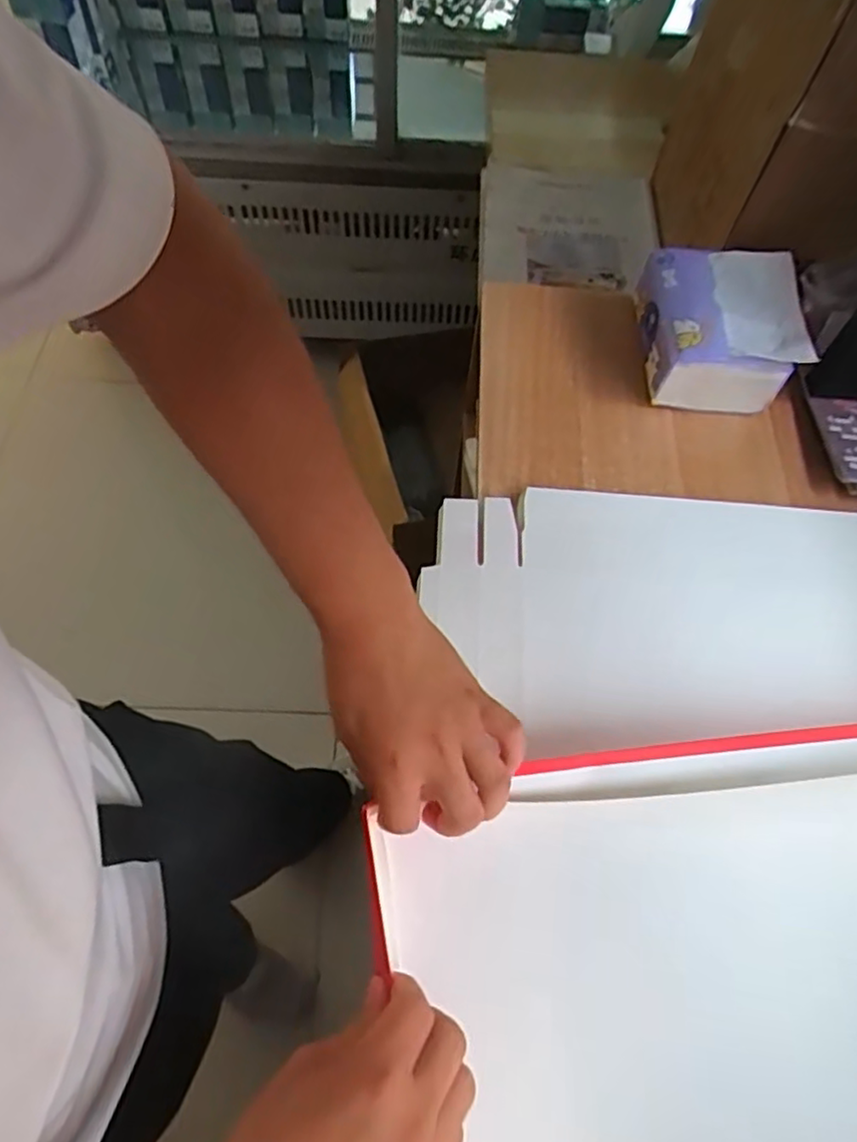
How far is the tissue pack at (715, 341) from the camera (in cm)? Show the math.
Endpoints: (639, 331), (808, 331)
Real span ≈ 14.4 cm
Span in the image = 808 − 639 = 169 px
Focal length ≈ 650 px
Distance from the camera = focal length × real span ÷ span in the image = 650 × 14.4 ÷ 169 = 55.4 cm
